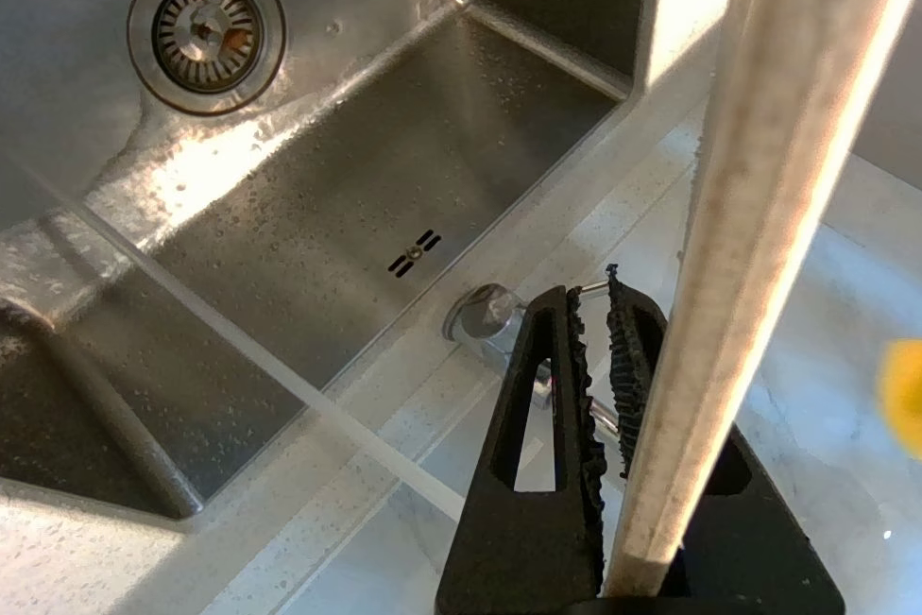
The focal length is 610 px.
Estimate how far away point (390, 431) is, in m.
0.519
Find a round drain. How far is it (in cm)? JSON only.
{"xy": [205, 29], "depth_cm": 43.4}
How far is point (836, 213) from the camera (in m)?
0.621
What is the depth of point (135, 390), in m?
0.450
